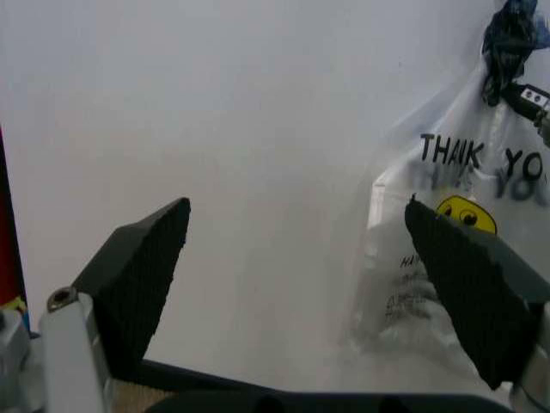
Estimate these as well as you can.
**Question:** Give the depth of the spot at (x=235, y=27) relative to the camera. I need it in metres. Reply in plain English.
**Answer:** Close to 0.419 m.

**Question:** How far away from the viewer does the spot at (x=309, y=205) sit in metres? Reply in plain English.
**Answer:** 0.479 m, roughly.

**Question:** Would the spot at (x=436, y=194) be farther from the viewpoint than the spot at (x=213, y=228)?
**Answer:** No.

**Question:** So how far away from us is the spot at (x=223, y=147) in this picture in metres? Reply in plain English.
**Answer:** 0.465 m from the camera.

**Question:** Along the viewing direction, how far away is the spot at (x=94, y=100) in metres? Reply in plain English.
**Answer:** Close to 0.461 m.

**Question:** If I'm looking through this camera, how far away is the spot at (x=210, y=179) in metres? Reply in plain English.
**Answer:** 0.481 m, roughly.

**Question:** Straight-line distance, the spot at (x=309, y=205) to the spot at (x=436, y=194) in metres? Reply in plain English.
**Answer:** Close to 0.195 m.

